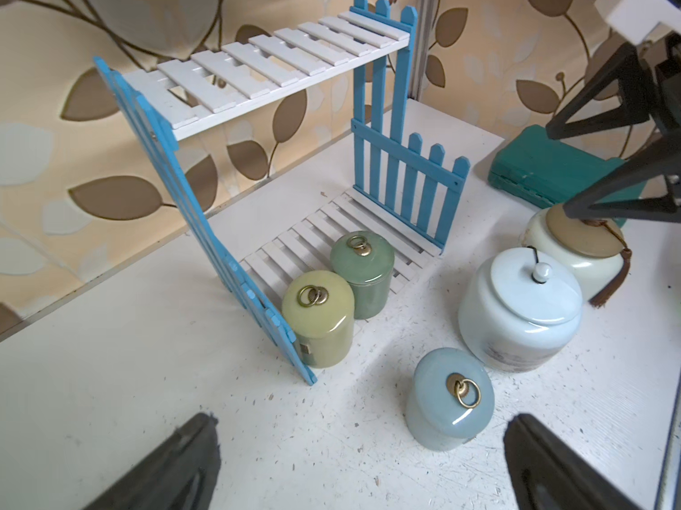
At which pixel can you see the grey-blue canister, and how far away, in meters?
(450, 400), 0.273 meters

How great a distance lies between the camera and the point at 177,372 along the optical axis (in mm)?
399

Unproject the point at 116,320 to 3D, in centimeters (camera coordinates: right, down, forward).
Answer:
(-31.2, 8.7, 45.0)

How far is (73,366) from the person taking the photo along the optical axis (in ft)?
1.351

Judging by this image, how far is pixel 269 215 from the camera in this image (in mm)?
567

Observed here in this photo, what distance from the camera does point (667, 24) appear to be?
15.2 cm

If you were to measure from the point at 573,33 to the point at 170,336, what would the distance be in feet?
2.912

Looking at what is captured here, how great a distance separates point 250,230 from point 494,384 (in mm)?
441

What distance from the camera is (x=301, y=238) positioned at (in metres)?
0.517

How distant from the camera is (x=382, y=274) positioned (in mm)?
353

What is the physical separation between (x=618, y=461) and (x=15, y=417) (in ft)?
2.256

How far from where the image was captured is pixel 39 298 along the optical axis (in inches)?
18.74

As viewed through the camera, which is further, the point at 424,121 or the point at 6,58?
the point at 424,121

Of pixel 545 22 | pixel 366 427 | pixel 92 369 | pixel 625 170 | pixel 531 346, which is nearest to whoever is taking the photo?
pixel 625 170

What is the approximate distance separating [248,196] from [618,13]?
0.555m

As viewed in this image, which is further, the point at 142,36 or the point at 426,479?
the point at 142,36

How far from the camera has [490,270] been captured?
0.339 meters

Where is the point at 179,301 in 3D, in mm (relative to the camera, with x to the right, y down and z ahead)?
(-235, 64, 464)
